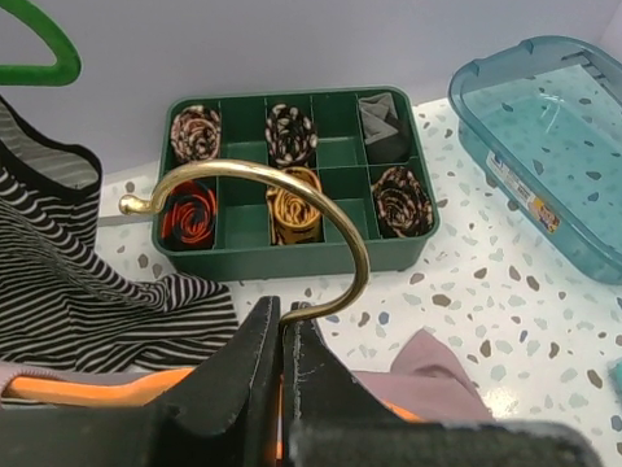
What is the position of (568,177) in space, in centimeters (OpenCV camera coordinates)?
(34.8, -7.6, 67.6)

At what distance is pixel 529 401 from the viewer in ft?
1.693

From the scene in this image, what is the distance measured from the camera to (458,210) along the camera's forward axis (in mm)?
646

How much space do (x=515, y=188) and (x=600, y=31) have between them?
0.397 meters

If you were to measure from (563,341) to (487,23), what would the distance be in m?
0.446

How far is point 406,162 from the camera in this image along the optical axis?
0.610 meters

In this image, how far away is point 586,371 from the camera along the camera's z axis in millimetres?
531

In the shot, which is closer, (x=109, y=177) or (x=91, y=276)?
(x=91, y=276)

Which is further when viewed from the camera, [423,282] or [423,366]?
[423,282]

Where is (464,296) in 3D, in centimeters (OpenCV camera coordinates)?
(17.7, 7.2, 58.1)

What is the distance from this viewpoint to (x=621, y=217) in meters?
0.639

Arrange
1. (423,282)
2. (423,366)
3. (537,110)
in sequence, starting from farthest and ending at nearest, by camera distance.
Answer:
(537,110) > (423,282) > (423,366)

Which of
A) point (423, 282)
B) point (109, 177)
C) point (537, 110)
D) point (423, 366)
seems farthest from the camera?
point (537, 110)

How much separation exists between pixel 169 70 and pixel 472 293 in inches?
17.41

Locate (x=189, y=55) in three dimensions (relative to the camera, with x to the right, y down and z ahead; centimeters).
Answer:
(-14.2, -20.9, 58.9)

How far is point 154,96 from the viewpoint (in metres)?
0.621

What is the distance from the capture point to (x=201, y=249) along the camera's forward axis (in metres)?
0.560

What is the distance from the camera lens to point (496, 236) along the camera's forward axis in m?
0.624

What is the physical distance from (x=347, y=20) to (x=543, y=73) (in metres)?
0.348

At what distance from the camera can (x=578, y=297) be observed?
0.578 metres

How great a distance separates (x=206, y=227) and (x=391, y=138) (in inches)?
9.82

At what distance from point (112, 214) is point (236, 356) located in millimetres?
596

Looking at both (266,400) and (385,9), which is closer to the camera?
(266,400)
